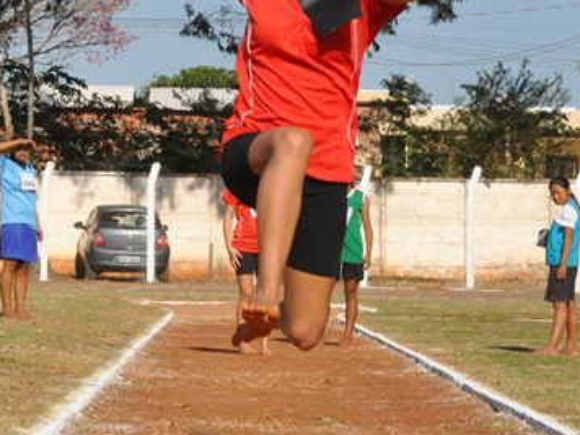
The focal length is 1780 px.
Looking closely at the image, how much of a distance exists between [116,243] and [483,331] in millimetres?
13983

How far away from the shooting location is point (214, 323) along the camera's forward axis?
21.6m

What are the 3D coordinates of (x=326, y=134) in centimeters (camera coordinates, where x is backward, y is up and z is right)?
(-649, 30, 13)

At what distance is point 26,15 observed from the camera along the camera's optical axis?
40.8m

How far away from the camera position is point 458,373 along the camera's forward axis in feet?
44.9

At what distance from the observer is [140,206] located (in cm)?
3475

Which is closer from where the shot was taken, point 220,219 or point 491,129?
point 220,219

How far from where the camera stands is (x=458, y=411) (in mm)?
11473

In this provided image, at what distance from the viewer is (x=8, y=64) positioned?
1714 inches

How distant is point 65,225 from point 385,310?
36.6ft

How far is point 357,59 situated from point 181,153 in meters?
33.5

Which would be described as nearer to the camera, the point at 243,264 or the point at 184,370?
the point at 243,264

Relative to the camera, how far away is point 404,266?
35352 mm

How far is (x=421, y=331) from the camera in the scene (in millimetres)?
20391

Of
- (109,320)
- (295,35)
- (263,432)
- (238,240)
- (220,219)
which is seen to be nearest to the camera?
(295,35)

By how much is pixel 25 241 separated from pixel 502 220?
18672 millimetres

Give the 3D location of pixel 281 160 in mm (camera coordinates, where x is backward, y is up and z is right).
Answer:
(-6165, 198, -31)

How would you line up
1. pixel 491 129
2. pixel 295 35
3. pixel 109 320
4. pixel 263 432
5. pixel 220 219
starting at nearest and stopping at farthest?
pixel 295 35, pixel 263 432, pixel 109 320, pixel 220 219, pixel 491 129

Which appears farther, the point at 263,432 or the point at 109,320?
the point at 109,320

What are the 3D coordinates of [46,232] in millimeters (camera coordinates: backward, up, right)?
(-34585, -285, -4726)

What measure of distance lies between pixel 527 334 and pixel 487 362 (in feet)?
15.0

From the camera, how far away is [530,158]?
41410mm

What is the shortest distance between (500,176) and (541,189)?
20.0 feet
